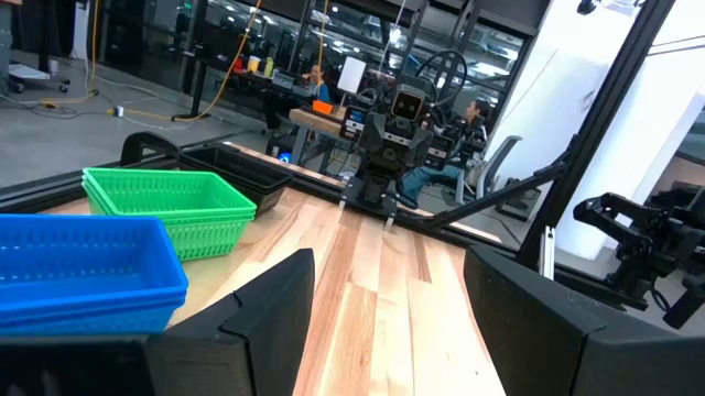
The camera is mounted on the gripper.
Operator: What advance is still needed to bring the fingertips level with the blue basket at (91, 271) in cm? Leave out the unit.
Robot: 18.1
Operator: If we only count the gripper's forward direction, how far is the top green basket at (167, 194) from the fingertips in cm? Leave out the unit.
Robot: 33.4
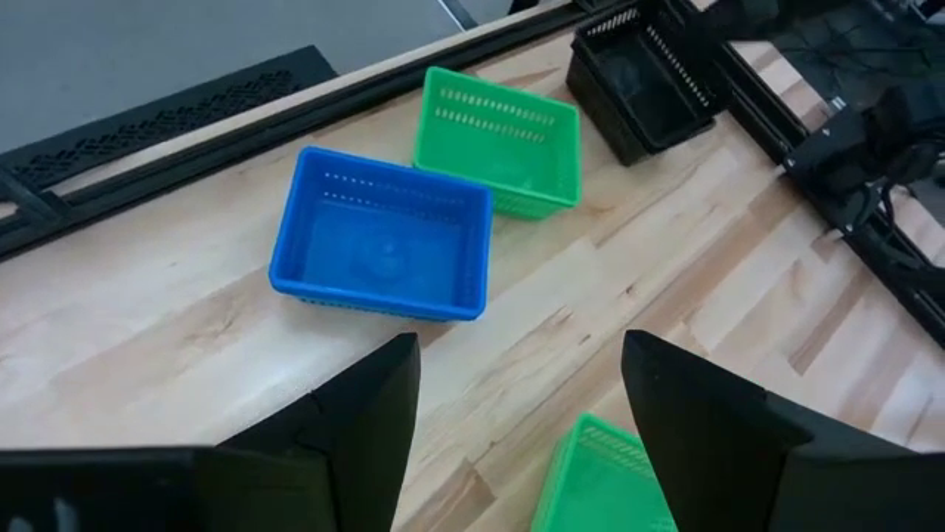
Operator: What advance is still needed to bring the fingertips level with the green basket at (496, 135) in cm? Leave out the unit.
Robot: 42.5
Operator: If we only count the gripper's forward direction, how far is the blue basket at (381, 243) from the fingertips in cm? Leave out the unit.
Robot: 30.6
